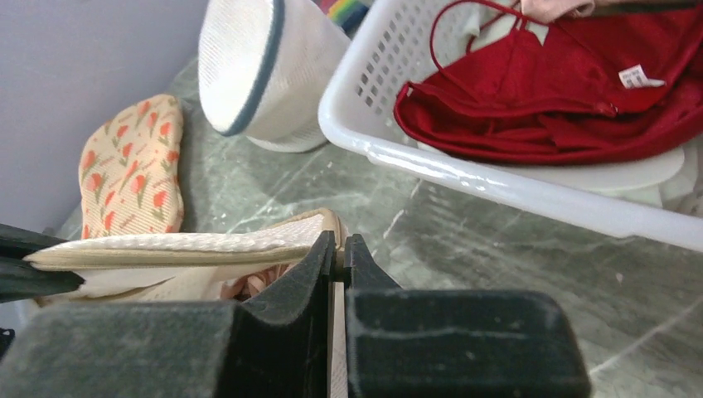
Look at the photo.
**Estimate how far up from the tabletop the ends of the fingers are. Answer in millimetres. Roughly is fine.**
156 millimetres

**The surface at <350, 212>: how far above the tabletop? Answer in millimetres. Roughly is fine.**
0 millimetres

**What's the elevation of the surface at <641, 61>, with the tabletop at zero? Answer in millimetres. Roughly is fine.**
35 millimetres

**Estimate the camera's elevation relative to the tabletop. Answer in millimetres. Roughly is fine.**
283 millimetres

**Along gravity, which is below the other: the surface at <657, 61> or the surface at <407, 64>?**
the surface at <657, 61>

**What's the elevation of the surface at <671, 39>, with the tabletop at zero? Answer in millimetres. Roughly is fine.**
37 millimetres

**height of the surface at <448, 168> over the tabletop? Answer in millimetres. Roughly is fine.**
106 millimetres

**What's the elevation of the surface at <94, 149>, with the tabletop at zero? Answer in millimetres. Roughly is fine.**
53 millimetres

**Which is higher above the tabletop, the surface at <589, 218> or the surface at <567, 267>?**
the surface at <589, 218>

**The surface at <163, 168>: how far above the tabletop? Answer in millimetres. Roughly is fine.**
43 millimetres

